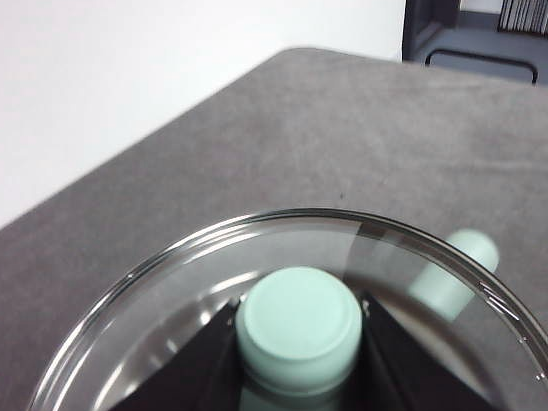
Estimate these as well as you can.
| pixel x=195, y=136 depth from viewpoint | 60.6 centimetres |
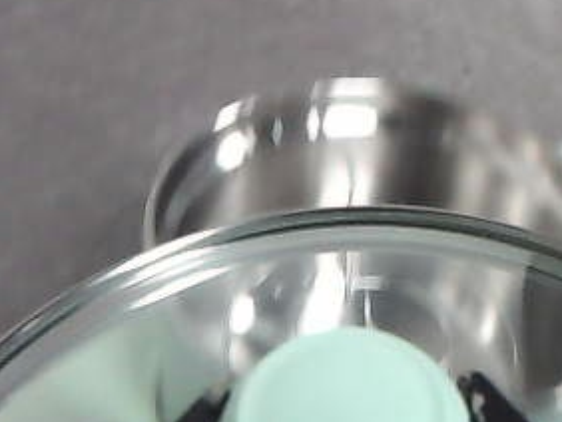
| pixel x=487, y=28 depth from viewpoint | 64.2 centimetres |
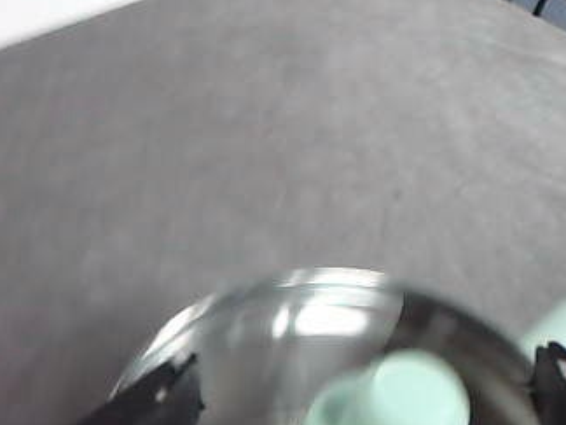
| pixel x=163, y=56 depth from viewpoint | 61.8 centimetres |
